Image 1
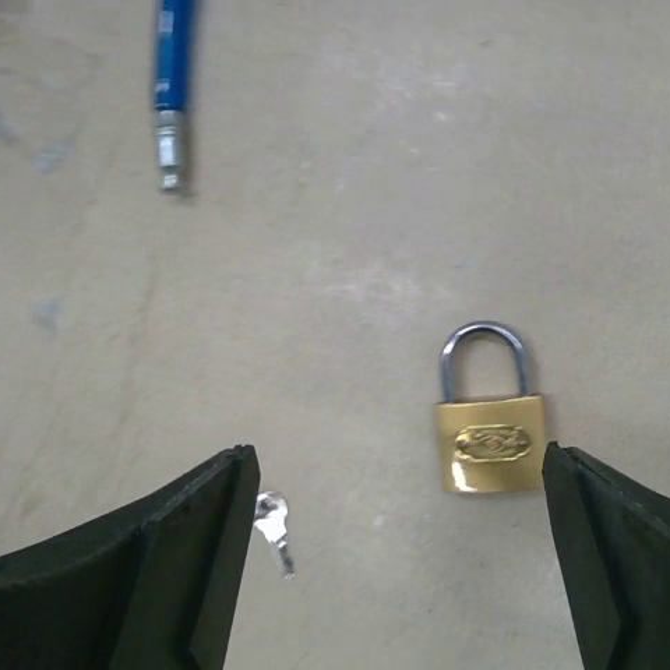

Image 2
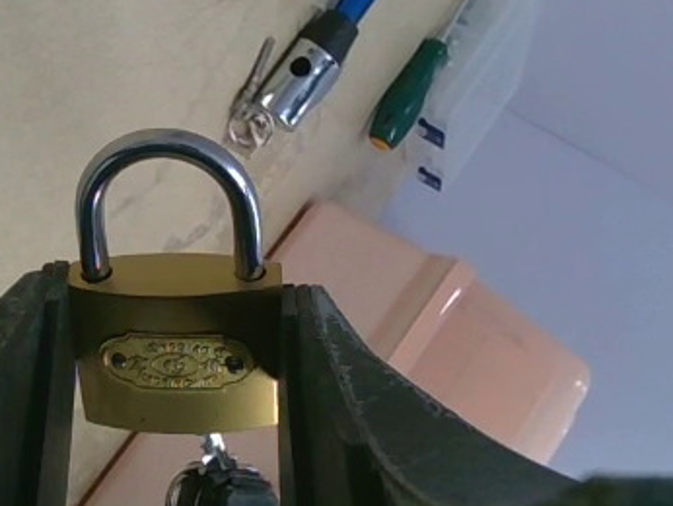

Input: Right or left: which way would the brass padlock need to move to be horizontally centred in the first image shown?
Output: Left
